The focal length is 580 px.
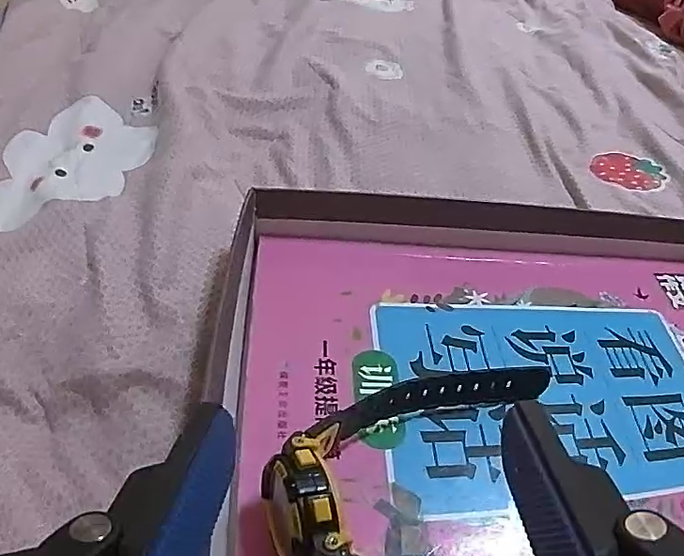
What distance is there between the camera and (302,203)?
0.997 ft

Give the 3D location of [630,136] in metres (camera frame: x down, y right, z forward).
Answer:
(-0.132, 0.269, 0.479)

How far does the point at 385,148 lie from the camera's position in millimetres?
406

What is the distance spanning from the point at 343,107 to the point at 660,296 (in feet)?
0.896

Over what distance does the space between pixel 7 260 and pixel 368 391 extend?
199 mm

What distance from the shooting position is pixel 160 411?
0.224 metres

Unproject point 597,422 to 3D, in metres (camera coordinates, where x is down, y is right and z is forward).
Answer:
(0.066, 0.114, 0.235)

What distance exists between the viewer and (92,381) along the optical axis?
0.753ft

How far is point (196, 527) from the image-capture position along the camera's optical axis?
88 millimetres

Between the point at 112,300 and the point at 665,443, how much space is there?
0.882 feet

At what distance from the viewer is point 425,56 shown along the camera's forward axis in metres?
0.530

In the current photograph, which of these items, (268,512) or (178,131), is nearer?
(268,512)

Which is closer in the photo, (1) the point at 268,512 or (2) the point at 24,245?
(1) the point at 268,512

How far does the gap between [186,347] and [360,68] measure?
0.342 meters

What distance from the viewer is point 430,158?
1.313 feet

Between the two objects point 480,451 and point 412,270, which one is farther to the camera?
point 412,270

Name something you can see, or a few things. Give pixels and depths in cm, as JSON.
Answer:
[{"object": "pink book", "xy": [471, 303], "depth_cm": 28.8}]

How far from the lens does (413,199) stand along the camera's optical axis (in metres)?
0.306
